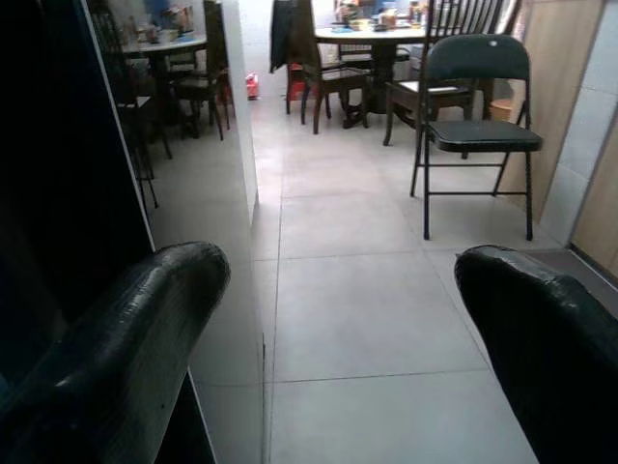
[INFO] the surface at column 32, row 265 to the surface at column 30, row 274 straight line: 4 mm
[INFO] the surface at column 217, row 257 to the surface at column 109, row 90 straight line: 121 mm
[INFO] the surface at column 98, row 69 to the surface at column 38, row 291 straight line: 107 mm
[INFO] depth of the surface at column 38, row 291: 181 mm
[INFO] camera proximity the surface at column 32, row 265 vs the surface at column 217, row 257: the surface at column 217, row 257
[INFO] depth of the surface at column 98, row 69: 172 mm
